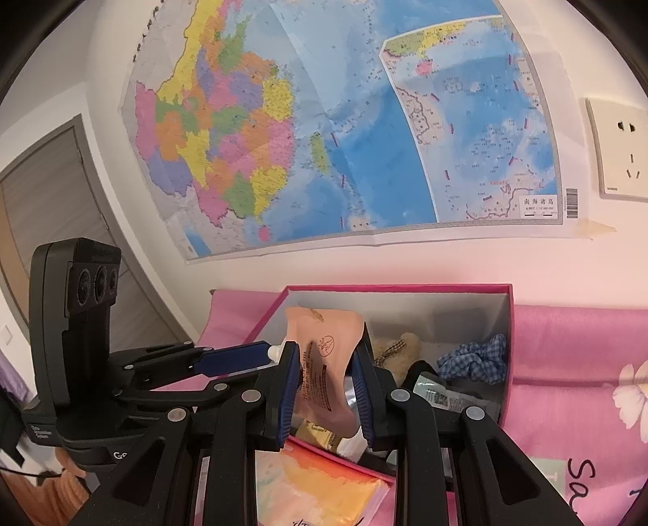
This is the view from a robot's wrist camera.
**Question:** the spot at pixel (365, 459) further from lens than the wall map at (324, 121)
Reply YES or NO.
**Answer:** NO

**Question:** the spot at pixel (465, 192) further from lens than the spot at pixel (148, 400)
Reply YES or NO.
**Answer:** YES

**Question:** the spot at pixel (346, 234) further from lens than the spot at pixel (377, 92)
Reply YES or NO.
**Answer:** YES

